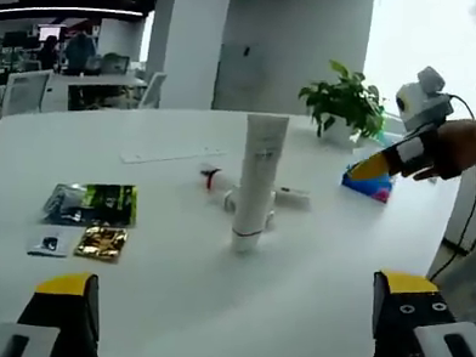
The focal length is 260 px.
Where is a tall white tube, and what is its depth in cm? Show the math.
Location: (255, 181)
Opposite edges: (241, 181), (272, 185)
Size in the image = √((272 - 241)² + (185 - 181)²) = 31 px
Physical size ≈ 3.9 cm
Distance = focal length × physical size / size in the image = 260 × 3.9 / 31 = 32.7 cm
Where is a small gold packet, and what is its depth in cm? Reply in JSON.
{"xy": [101, 242], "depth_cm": 29.4}
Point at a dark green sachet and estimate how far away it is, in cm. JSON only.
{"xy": [92, 203], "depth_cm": 36.6}
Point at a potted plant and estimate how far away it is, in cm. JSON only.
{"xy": [345, 105], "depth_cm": 98.6}
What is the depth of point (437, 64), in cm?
172.8
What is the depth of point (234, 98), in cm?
393.1
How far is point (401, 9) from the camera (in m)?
1.895
